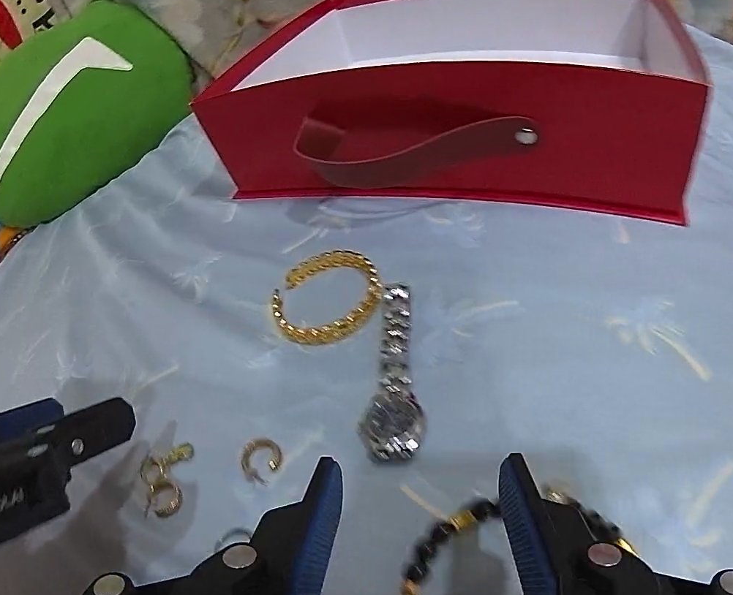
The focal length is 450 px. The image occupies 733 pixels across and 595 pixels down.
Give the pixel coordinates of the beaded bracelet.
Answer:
(461,569)

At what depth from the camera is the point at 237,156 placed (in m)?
0.321

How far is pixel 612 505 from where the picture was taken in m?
0.128

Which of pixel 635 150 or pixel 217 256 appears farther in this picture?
pixel 217 256

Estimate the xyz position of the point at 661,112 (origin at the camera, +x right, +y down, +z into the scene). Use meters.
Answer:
(0.141, -0.098, 0.177)

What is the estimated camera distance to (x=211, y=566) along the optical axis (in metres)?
0.069

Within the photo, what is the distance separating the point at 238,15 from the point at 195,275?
15.99 inches

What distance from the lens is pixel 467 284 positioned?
220 mm

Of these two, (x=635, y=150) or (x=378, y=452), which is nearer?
(x=378, y=452)

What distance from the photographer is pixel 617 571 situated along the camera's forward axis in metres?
0.059

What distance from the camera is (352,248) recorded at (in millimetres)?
264

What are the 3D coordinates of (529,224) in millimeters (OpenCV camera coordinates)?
(91, -43, 243)

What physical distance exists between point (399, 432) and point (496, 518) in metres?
0.049

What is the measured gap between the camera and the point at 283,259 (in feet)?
0.891

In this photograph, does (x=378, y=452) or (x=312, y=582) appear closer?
(x=312, y=582)

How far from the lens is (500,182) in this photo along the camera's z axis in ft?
0.847

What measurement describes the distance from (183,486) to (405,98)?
0.225m

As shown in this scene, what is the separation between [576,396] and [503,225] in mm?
117
